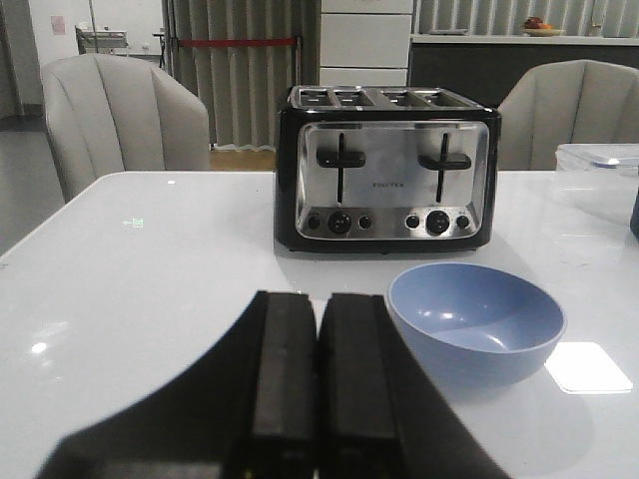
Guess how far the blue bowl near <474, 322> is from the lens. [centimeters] Close to 44.2 cm.
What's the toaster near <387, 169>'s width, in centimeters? Around 24.9 cm, I'd say.
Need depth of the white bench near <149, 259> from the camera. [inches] Depth: 22.6 in.
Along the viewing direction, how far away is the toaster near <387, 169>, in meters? It's 0.552 m away.
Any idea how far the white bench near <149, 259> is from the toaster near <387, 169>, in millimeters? Best guess: 296 mm.
